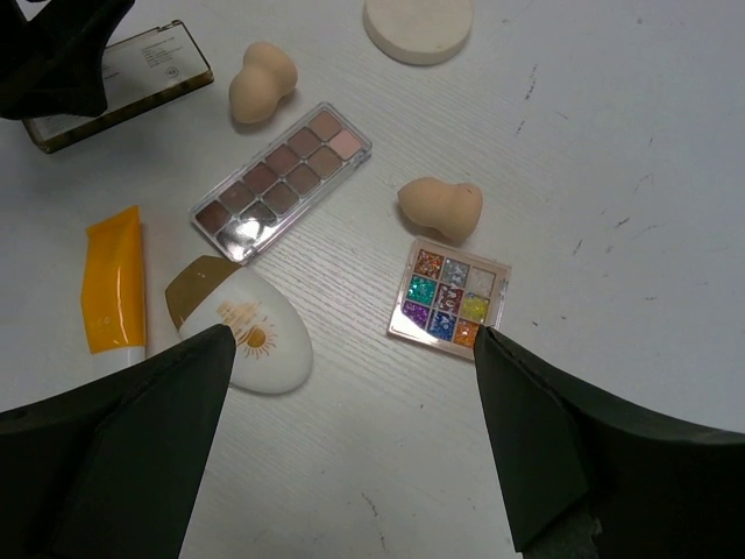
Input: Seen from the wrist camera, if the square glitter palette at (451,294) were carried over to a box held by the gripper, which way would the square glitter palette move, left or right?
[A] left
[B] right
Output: [A]
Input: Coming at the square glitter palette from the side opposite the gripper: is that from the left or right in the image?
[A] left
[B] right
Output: [B]
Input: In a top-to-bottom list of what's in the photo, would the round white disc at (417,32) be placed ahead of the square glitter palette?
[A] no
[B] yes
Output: [B]
